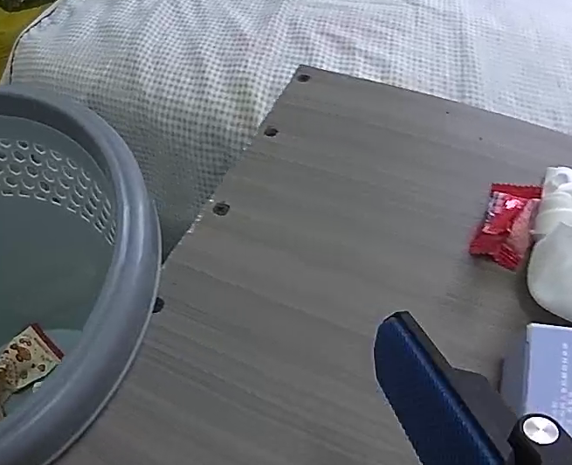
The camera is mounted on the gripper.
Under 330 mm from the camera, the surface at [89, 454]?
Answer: Yes
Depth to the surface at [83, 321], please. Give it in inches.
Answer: 18.3 in
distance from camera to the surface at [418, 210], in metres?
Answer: 0.253 m
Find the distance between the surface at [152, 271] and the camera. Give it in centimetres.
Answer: 22.7 cm
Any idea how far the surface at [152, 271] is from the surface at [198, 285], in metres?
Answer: 0.022 m
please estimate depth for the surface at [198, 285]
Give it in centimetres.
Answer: 23.5 cm
